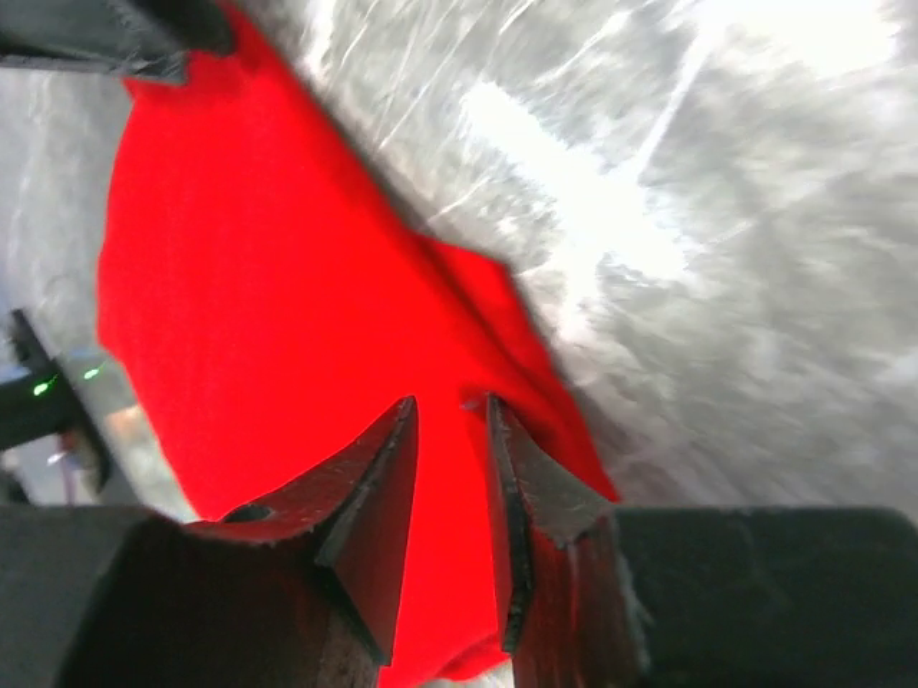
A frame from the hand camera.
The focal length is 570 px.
**Question:** Sideways move to line up with the red cloth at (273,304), please. Round it. Answer in a sentence.
**Answer:** For the fingers to line up with the red cloth, the hand should shift 7 centimeters to the left.

**Question:** How far should I advance the hand so its fingertips are level with the red cloth? Round it. Answer in a sentence.
**Answer:** The gripper's remaining advance to be level with the red cloth is 6 centimeters.

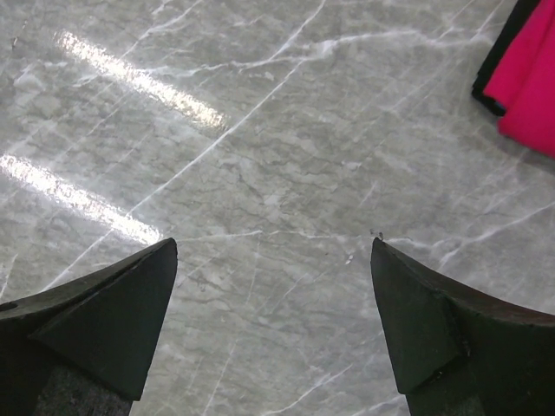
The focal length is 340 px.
**Question:** Sideways move to line up with the red cloth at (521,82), please. Round it. Answer in a sentence.
**Answer:** For the fingers to line up with the red cloth, the hand should shift 19 centimeters to the right.

**Question:** How far should I advance the hand so its fingertips are level with the red cloth? Round it. Answer in a sentence.
**Answer:** The gripper's remaining advance to be level with the red cloth is 16 centimeters.

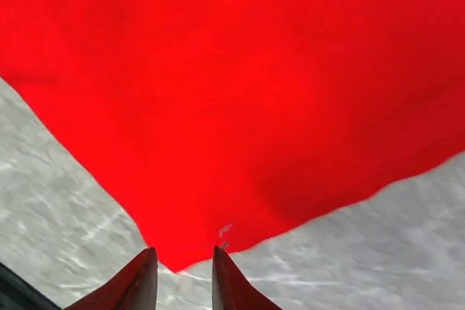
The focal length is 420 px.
**Question:** Sideways move to line up with the red cloth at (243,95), please. Round it. Answer in a sentence.
**Answer:** For the fingers to line up with the red cloth, the hand should shift 2 centimeters to the right.

**Question:** How far should I advance the hand so its fingertips are level with the red cloth? Round it. Answer in a sentence.
**Answer:** The gripper's remaining advance to be level with the red cloth is 6 centimeters.

